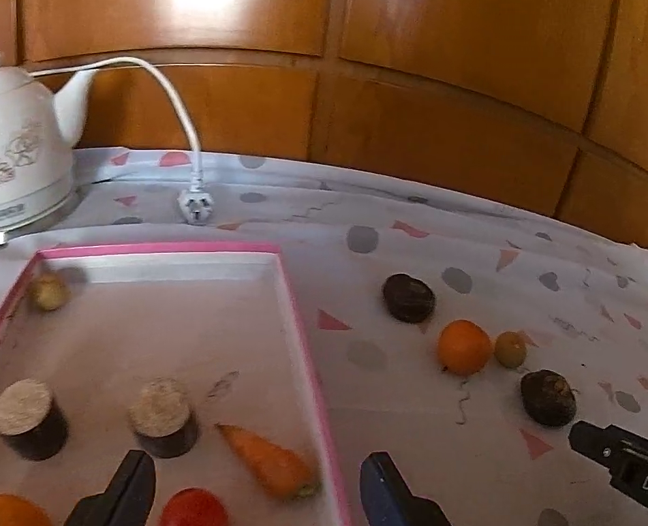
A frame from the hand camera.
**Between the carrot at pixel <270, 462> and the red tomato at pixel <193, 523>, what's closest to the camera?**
the red tomato

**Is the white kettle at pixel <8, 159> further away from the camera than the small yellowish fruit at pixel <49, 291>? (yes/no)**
yes

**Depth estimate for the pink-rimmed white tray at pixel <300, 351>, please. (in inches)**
8.8 in

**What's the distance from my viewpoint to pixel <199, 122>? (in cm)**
47.6 cm

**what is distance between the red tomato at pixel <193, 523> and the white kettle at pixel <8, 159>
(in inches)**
13.7 in

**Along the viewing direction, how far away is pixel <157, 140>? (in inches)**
18.8 in

